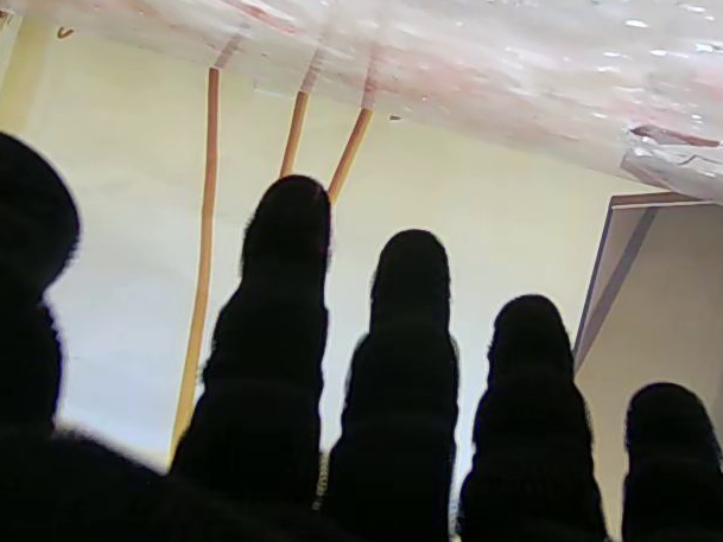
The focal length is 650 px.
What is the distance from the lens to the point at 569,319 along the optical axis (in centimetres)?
57.6

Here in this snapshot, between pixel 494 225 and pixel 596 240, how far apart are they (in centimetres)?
8.8

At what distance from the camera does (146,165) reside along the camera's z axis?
2.155ft

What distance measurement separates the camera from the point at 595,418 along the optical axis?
576 millimetres

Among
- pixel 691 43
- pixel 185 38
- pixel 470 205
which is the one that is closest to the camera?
pixel 691 43

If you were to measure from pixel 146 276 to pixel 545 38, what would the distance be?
520 millimetres

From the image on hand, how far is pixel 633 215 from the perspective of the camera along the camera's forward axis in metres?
0.560

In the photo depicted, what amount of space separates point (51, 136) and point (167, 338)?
0.245 m

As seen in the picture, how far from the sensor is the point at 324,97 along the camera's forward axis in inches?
24.34

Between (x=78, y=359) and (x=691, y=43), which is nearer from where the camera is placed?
(x=691, y=43)

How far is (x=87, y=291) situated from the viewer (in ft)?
2.143

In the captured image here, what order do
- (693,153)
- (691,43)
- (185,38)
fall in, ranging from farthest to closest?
(185,38) → (693,153) → (691,43)

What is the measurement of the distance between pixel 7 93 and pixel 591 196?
59.8 cm

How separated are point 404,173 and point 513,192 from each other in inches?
4.05

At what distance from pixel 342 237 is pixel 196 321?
16.9cm

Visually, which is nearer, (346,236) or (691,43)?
(691,43)

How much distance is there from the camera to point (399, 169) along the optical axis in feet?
2.013

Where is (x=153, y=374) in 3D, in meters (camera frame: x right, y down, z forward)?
(-0.205, 0.100, 0.647)

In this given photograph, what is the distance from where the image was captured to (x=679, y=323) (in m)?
0.552

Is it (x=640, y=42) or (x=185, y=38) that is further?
(x=185, y=38)

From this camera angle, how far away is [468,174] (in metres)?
0.599

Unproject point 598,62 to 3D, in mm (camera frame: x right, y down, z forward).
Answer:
(89, -78, 237)

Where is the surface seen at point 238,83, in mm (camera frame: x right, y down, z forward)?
(-125, -191, 645)
